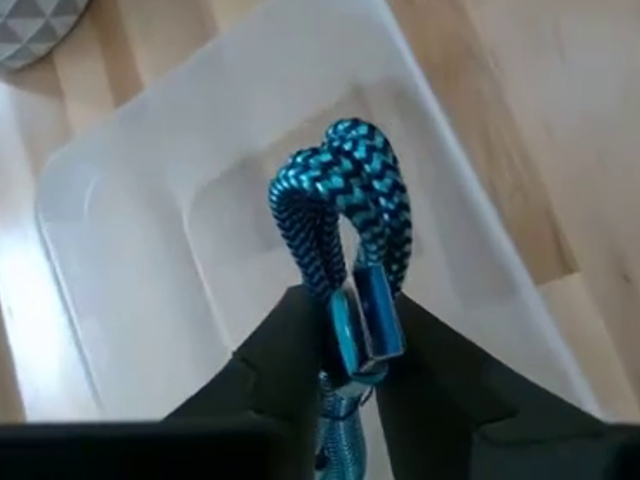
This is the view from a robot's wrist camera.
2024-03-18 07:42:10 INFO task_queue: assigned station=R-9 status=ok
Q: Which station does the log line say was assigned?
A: The assigned station is R-9.
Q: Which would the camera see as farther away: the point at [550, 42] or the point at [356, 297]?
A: the point at [550, 42]
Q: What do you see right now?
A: My black gripper is holding a looped teal and dark braided cord with a shiny metal piece, above a pale plastic container on a wooden surface.
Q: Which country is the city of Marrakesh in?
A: Marrakesh is in Morocco.
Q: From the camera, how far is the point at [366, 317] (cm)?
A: 8.6 cm
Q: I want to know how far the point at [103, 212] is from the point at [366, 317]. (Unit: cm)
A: 19.2 cm
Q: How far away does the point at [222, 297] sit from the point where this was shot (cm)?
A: 22.1 cm
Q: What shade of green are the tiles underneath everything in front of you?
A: There are no green tiles; the surface is light brown wood.
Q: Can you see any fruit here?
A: No, there's no fruit.
